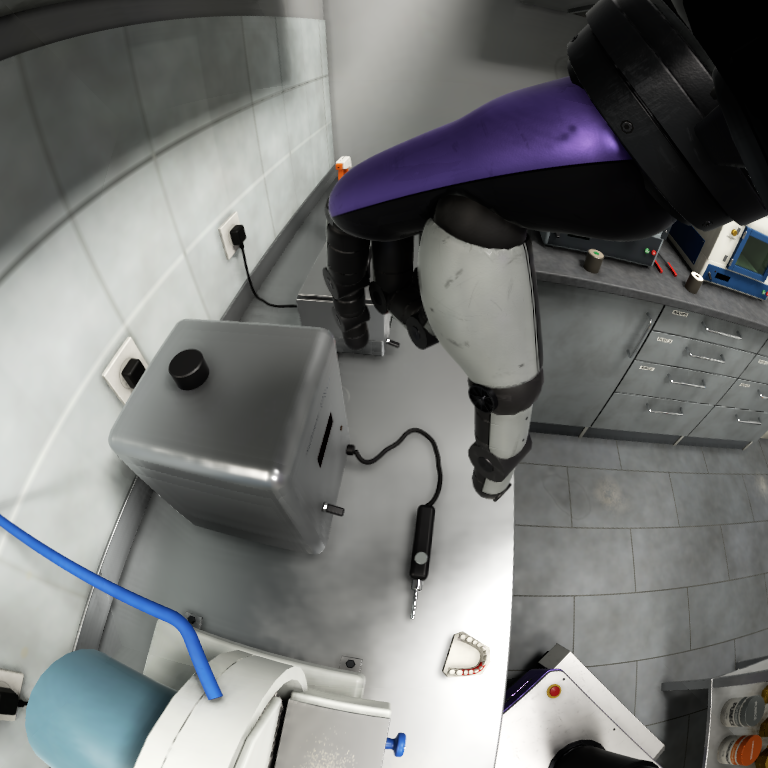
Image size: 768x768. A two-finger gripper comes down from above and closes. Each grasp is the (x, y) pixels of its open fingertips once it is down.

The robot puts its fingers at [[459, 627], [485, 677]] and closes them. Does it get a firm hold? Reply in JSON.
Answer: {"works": true}

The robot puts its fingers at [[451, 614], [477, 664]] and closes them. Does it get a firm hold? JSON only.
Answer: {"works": false, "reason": "finger_hits_object"}

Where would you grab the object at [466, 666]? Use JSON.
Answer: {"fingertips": [[442, 643], [496, 662]]}

